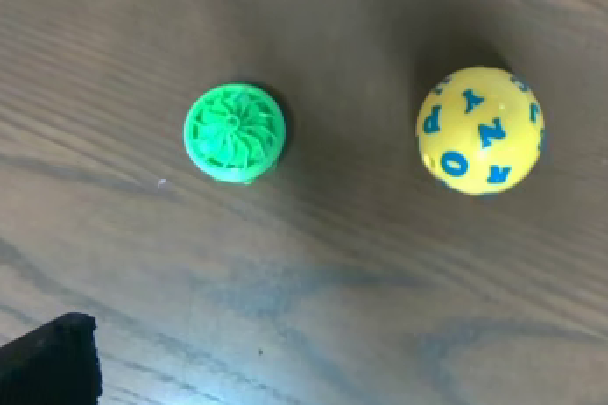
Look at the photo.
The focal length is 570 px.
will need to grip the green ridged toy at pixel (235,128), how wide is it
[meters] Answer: Approx. 0.051 m
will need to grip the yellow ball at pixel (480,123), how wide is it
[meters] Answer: Approx. 0.061 m
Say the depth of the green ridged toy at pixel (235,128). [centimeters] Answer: Approx. 29.0 cm
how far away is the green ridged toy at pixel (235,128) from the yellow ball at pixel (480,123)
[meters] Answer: Approx. 0.122 m
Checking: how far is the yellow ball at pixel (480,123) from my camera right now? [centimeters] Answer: Approx. 26.6 cm
